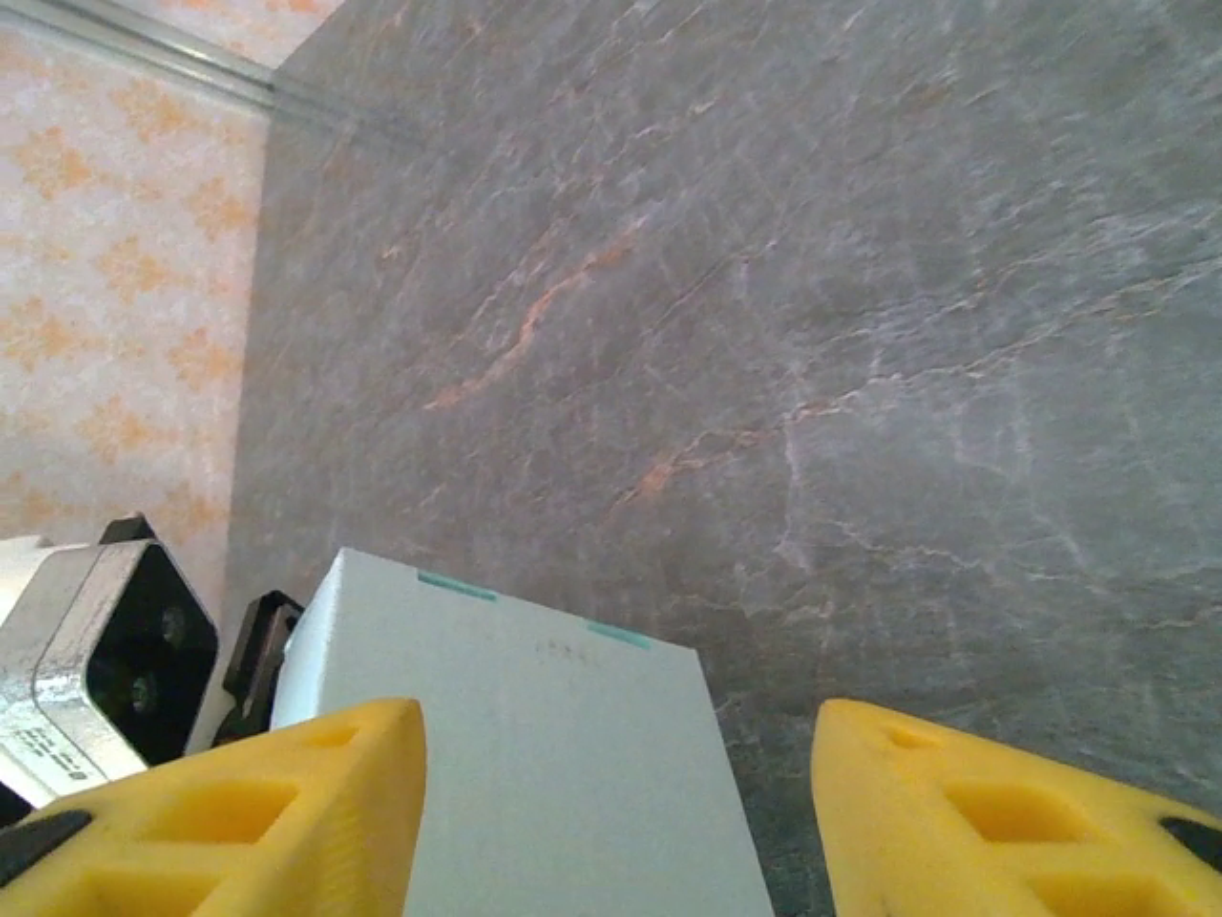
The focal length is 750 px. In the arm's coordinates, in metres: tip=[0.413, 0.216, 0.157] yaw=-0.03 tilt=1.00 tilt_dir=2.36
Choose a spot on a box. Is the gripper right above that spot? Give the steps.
Box: pixel (516, 765)
Going straight down, the gripper lands at: (1039, 652)
Error right in the image ≈ -0.059 m
Error up in the image ≈ -0.018 m
Image right, in the arm's axes = (cos(yaw), sin(yaw)) = (cos(-0.03), sin(-0.03)) = (1.000, -0.030)
Image up, in the arm's axes = (-sin(yaw), cos(yaw)) = (0.030, 1.000)
Move = error right × image right + error up × image up = -0.059 × (1.000, -0.030) + (-0.018) × (0.030, 1.000) = (-0.060, -0.016) m
New position = tip + move = (0.413, 0.216) + (-0.060, -0.016) = (0.353, 0.200) m
Length of the move = √((-0.060)² + (-0.016)²) = 0.062 m
Lined up (within 0.02 m)? 0.062 ≥ 0.02, so no
